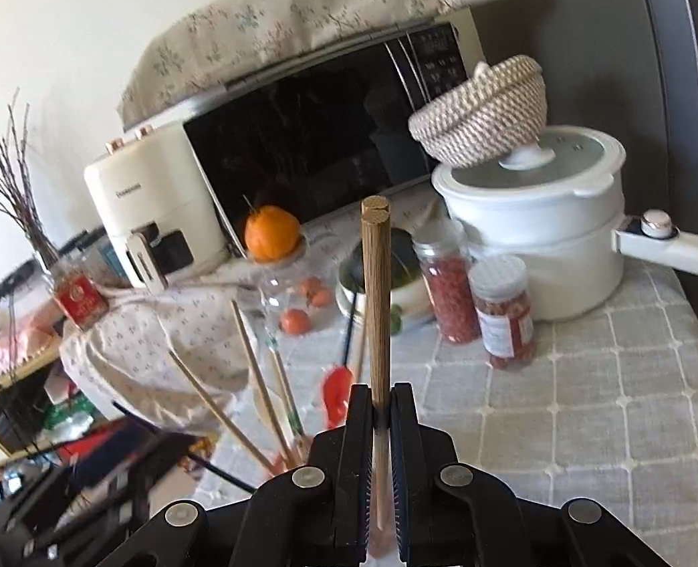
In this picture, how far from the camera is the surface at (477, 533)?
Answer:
60 mm from the camera.
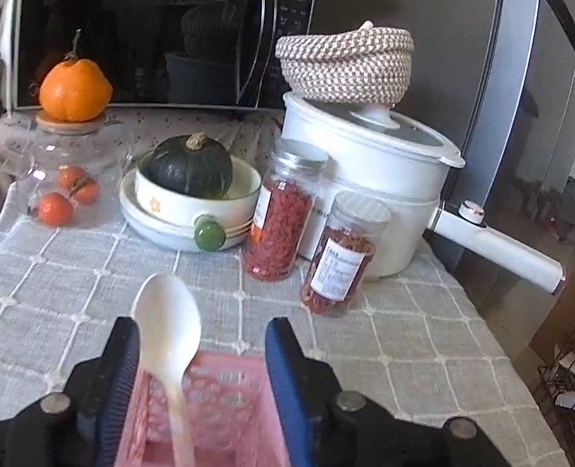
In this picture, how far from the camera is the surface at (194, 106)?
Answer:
558 mm from the camera.
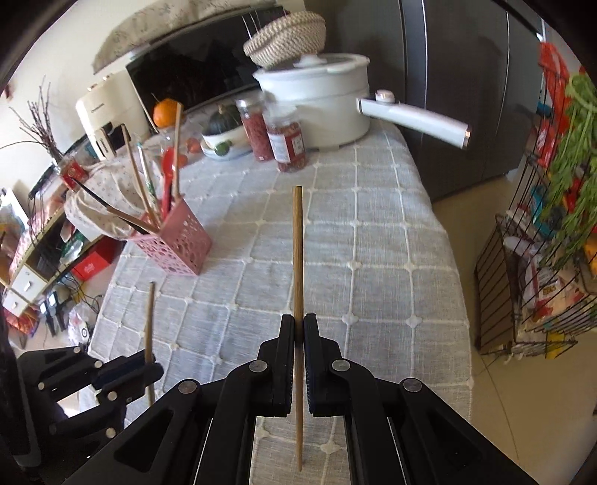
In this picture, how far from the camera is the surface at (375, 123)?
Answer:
454 mm from the camera.
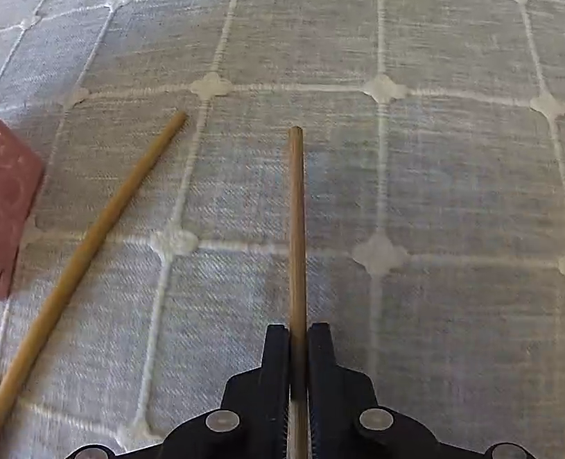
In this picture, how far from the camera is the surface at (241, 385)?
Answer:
92 mm from the camera.
